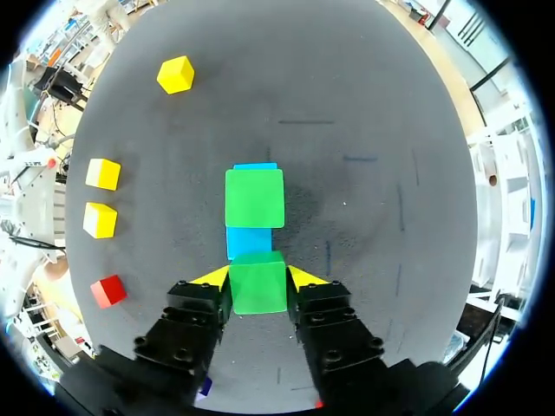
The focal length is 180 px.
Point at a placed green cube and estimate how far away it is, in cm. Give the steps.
Position in the image: (253, 197)
Edges: (225, 195), (284, 195)
Size in the image = 284 - 225 = 59 px
Physical size: about 3.0 cm
Depth = focal length * physical size / size in the image = 180 * 3.0 / 59 = 9.2 cm
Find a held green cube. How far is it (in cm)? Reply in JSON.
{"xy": [258, 294], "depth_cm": 8.4}
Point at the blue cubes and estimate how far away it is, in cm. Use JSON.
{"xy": [248, 243], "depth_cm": 11.7}
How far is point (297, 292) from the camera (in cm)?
7.0
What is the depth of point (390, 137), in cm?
14.9
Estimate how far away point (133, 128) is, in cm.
16.3
